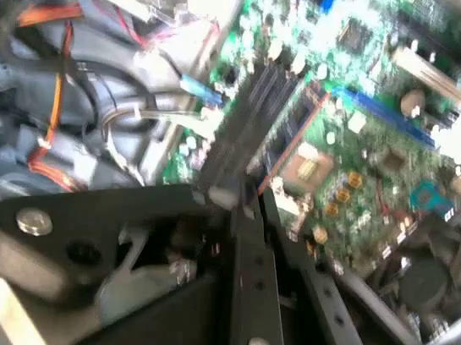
Can you estimate how wide the processor chip at <353, 38> actually is in meters? Just the number.
0.022

Work out how far the processor chip at <353, 38> is from the camera's viewpoint. [meters] Just the number.
0.261

